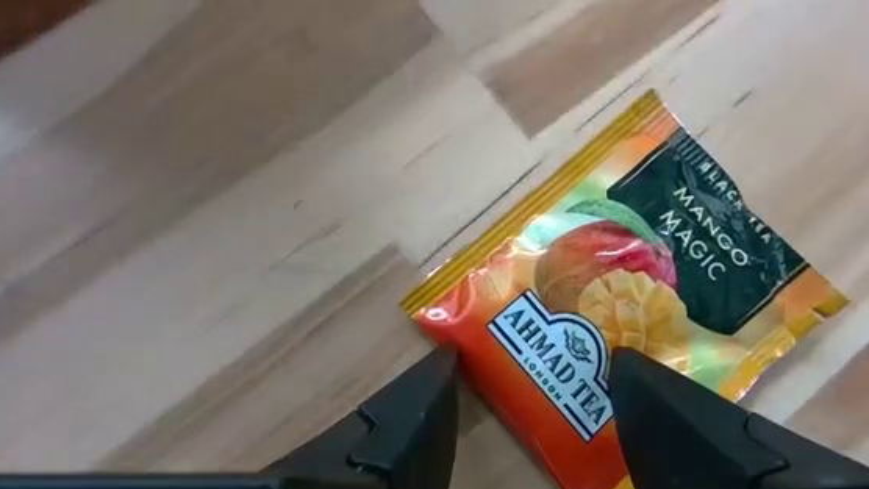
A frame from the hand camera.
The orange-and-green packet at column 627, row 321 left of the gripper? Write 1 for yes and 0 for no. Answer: 0
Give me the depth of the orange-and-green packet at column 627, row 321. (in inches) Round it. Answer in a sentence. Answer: The picture puts the orange-and-green packet at column 627, row 321 at a depth of 4 in.
